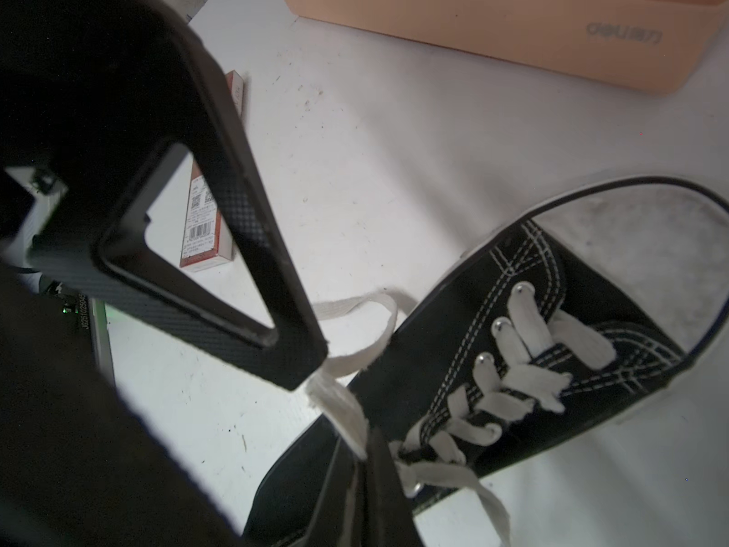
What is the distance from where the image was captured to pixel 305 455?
15.8 cm

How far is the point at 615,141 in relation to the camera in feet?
0.539

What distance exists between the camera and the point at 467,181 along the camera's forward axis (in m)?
0.190

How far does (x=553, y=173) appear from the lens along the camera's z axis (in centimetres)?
17.2

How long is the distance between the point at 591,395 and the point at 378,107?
21.0 cm

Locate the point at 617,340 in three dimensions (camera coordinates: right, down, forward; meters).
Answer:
(0.091, 0.022, 0.114)

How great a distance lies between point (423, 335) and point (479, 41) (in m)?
0.177

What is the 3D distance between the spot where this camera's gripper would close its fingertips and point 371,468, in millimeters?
23

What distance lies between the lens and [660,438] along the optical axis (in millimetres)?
131

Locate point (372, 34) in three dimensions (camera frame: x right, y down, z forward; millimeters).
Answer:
(6, -185, 255)

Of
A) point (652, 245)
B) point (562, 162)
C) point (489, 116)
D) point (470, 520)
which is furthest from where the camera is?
point (489, 116)

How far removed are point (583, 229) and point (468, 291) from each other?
53mm

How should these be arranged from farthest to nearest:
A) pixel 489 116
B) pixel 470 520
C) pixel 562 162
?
pixel 489 116
pixel 562 162
pixel 470 520

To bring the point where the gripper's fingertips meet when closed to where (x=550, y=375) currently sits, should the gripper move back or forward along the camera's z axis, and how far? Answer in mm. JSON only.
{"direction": "forward", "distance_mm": 22}

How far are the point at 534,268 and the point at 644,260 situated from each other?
3.6 cm

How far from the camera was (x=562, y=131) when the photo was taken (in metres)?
0.176

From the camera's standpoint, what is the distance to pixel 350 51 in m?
0.261

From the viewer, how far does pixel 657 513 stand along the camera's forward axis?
12.6cm

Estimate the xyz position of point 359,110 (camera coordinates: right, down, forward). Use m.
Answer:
(-0.004, -0.119, 0.239)

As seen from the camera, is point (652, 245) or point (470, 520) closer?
point (652, 245)

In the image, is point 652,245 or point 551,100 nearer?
point 652,245

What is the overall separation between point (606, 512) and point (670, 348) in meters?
0.072

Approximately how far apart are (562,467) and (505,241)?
0.323ft

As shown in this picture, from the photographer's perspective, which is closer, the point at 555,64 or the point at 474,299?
the point at 474,299

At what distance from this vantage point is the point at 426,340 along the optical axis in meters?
0.154

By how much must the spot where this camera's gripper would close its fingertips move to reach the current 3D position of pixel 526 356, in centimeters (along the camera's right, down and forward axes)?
(6.7, -2.0, 2.9)

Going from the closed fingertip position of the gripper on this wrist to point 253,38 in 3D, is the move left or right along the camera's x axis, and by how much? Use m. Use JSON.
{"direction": "left", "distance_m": 0.118}
